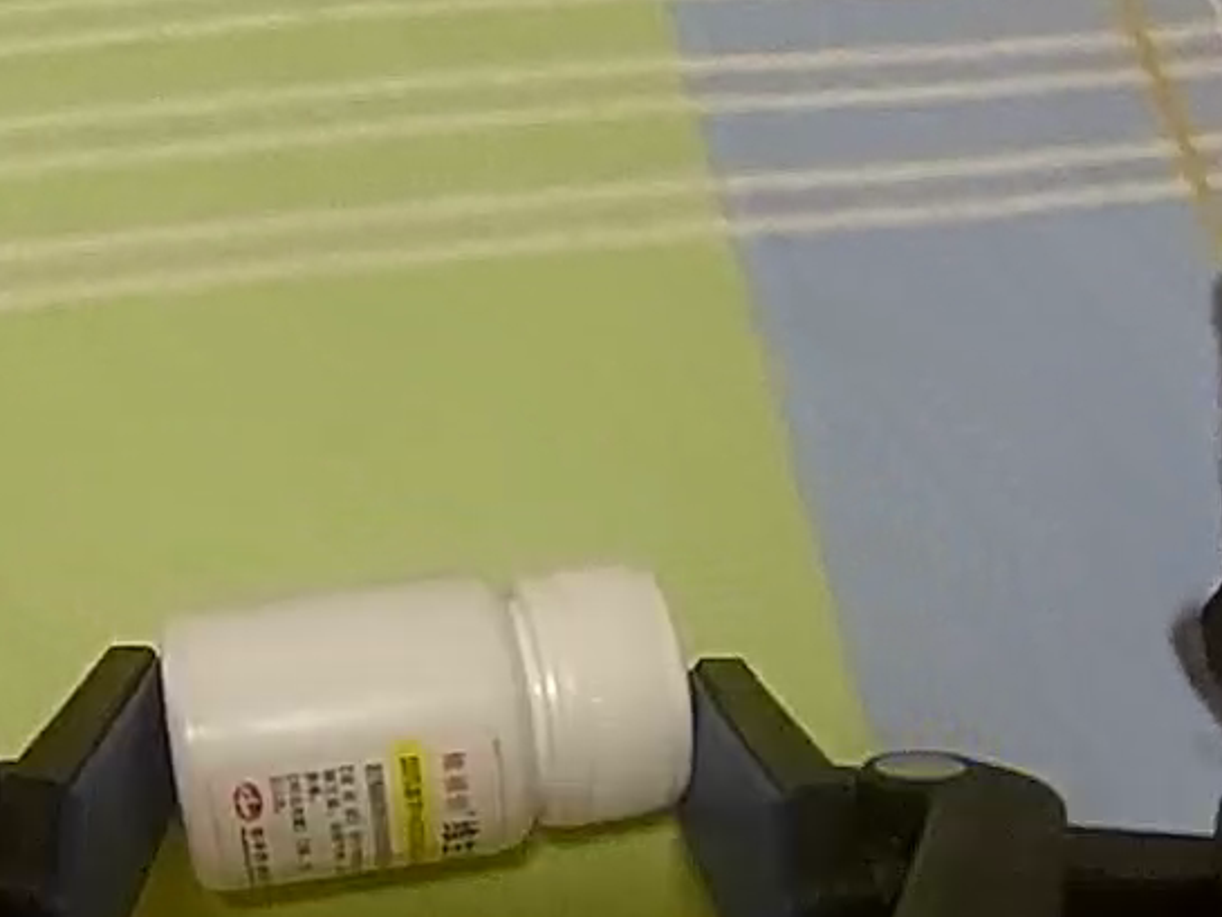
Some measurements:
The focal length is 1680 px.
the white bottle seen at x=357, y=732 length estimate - 4.6 cm
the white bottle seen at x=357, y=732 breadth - 2.5 cm
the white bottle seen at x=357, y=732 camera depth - 14.0 cm
